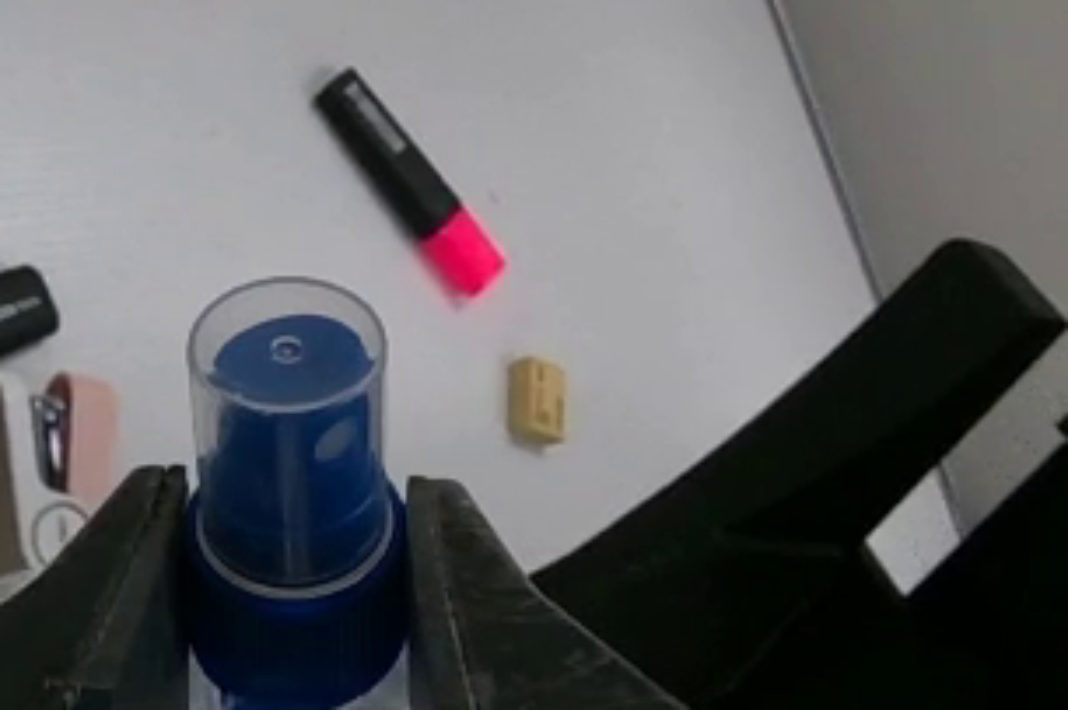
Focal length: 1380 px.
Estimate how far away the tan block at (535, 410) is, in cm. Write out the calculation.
Physical size ≈ 3.7 cm
Edge pixels: (535, 358), (535, 445)
Apparent size = 445 − 358 = 87 px
Distance from the camera = focal length × physical size ÷ apparent size = 1380 × 3.7 ÷ 87 = 58.7 cm
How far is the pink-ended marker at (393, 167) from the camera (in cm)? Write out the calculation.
Physical size ≈ 10.5 cm
Edge pixels: (326, 84), (488, 286)
Apparent size = √((488 − 326)² + (286 − 84)²) = 259 px
Distance from the camera = focal length × physical size ÷ apparent size = 1380 × 10.5 ÷ 259 = 55.9 cm
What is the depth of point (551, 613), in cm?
10.1
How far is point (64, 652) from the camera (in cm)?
9.4
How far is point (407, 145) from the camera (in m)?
0.55
